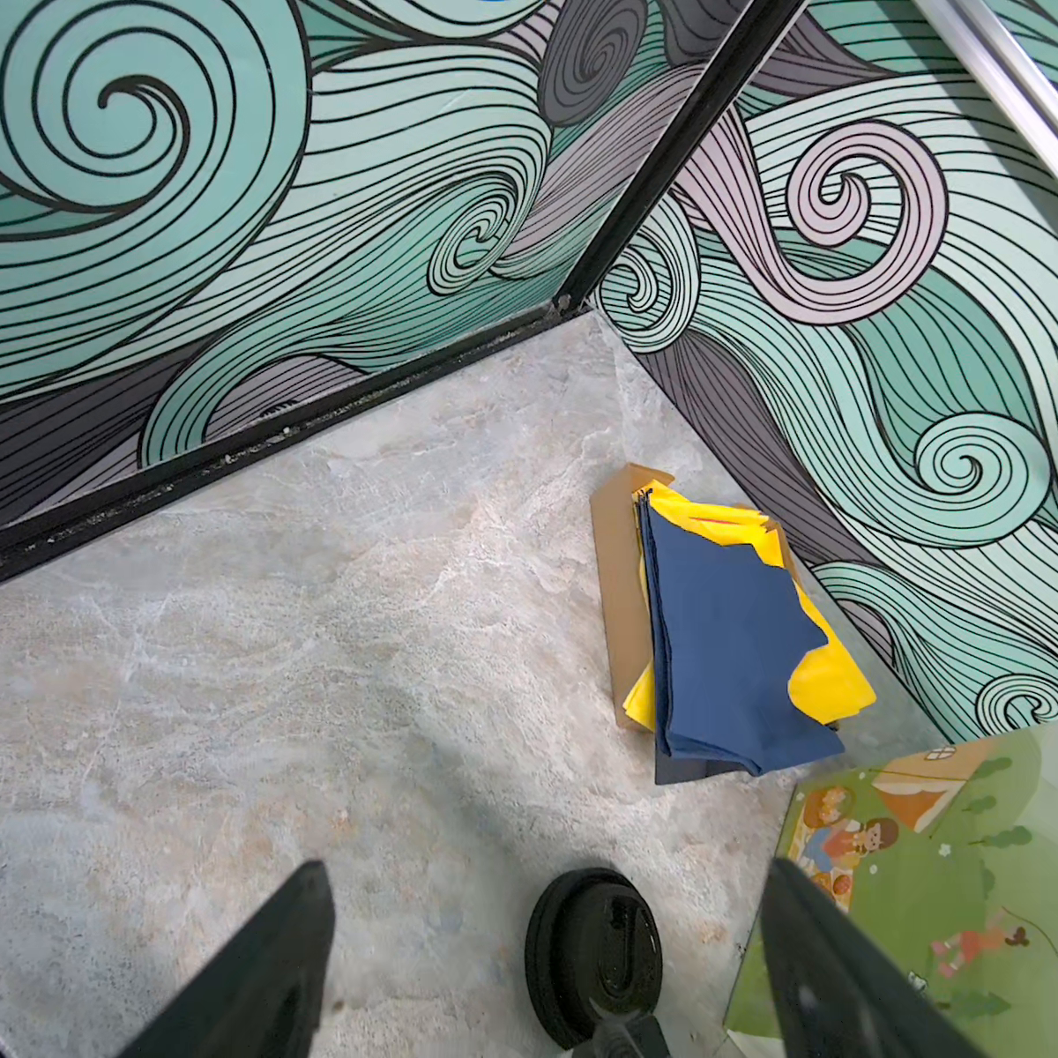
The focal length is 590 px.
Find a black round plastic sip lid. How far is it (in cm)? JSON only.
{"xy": [592, 938], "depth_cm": 34.2}
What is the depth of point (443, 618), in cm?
42.0
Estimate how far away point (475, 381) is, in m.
0.550
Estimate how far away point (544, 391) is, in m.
0.599
